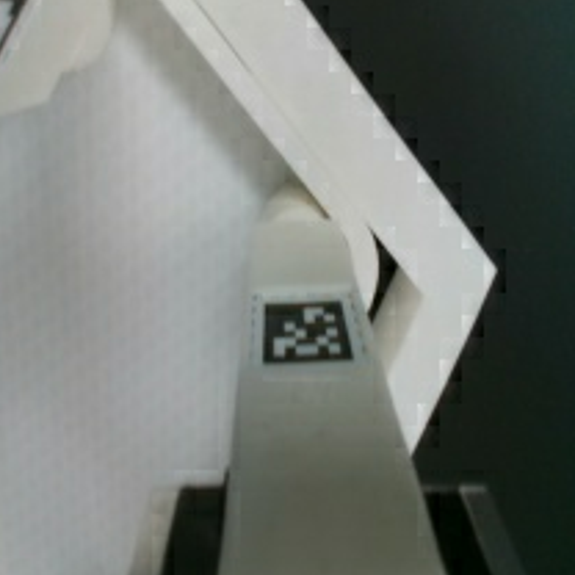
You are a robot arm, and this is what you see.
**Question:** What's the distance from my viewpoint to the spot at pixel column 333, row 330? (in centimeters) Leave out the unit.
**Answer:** 9.5

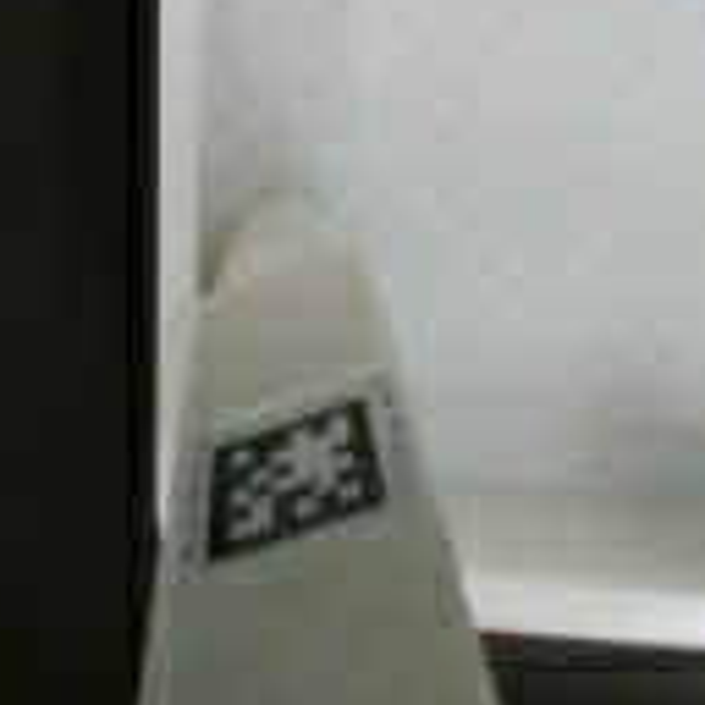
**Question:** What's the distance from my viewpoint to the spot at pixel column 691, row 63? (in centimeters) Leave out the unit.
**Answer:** 18.4

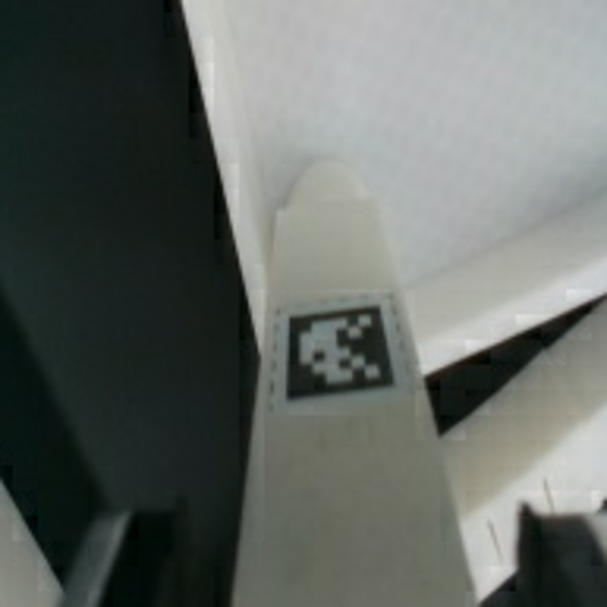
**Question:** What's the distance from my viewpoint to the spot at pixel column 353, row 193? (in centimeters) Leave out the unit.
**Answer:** 16.8

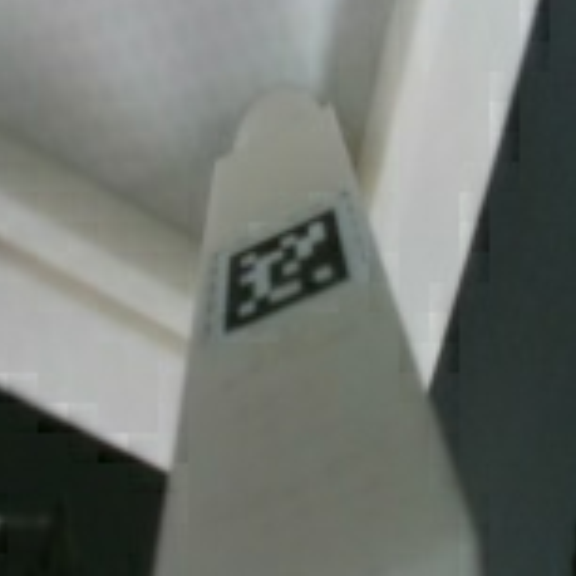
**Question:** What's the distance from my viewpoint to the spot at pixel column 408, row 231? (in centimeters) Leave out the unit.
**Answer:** 15.5

